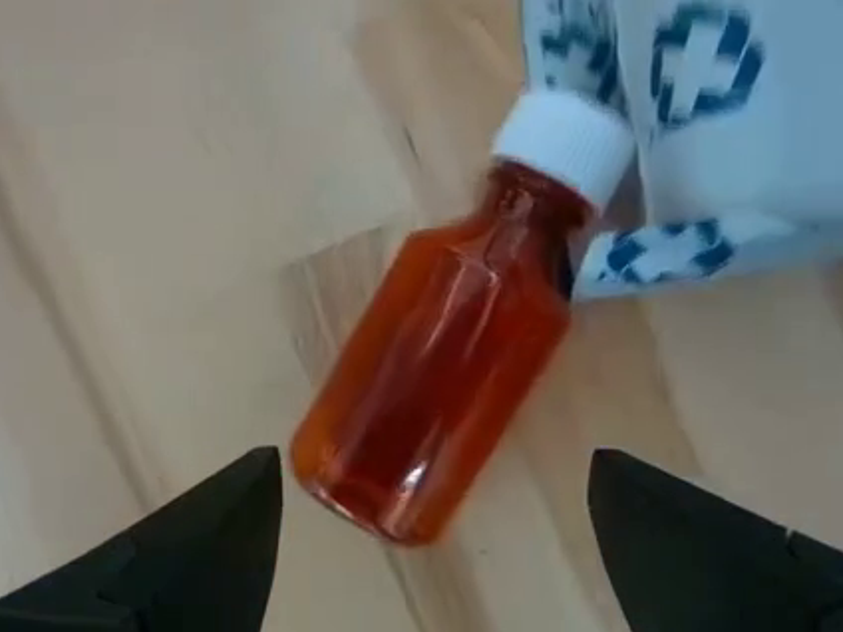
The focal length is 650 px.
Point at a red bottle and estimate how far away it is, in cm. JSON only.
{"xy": [446, 388], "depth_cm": 13.9}
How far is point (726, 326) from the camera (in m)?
0.173
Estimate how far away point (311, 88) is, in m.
0.175
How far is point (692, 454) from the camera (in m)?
0.175
